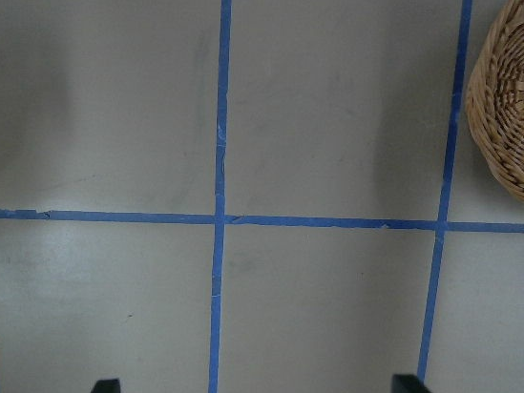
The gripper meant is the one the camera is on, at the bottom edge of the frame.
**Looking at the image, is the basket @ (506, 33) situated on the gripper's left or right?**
My answer: right.

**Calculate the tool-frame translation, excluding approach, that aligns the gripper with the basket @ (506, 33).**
The gripper should go 22.5 cm to the right and 19.8 cm up.

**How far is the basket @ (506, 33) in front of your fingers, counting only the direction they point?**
Still 23.3 cm.

